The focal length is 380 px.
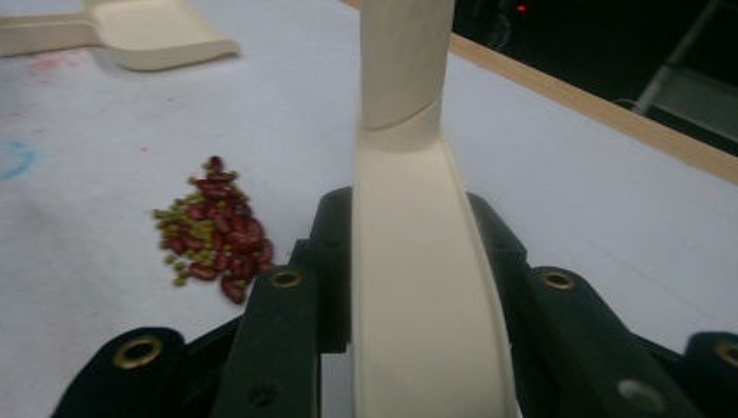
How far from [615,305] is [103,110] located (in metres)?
0.350

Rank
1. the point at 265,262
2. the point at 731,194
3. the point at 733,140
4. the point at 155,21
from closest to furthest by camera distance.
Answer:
the point at 265,262
the point at 731,194
the point at 155,21
the point at 733,140

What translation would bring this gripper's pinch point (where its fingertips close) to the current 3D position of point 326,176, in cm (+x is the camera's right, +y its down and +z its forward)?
(-3.6, -2.7, 13.2)

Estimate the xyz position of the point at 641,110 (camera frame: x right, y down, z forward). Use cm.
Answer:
(98.5, -35.4, 135.5)

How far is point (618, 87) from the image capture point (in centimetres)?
145.0

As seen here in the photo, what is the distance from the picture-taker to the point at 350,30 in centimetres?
42.1

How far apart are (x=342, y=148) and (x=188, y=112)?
0.119 meters

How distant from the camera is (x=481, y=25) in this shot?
1.646 m

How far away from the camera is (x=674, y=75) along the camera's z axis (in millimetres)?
1276

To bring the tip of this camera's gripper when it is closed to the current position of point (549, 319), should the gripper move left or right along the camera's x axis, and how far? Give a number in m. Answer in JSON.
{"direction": "right", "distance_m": 0.020}

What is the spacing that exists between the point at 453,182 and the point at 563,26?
1847mm

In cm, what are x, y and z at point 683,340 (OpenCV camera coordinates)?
(15.6, 6.5, 18.6)

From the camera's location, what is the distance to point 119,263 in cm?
18.4

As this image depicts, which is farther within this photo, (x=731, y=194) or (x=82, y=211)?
(x=731, y=194)

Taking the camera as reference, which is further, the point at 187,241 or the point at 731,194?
the point at 731,194

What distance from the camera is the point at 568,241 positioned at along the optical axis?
226mm

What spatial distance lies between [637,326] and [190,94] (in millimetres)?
332

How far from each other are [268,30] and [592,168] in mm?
338

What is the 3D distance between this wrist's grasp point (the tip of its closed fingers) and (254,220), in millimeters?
121

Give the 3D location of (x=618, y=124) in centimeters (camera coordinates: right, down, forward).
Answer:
(24.6, -8.3, 36.9)

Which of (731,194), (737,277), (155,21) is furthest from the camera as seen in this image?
(155,21)

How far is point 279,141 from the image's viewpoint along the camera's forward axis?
10.45 inches

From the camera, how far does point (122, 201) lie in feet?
0.696

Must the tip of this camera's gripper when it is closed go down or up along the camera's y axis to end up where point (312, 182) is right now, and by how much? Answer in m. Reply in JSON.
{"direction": "up", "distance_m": 0.023}

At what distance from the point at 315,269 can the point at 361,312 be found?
0.015 m

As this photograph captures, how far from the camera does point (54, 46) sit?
320 mm
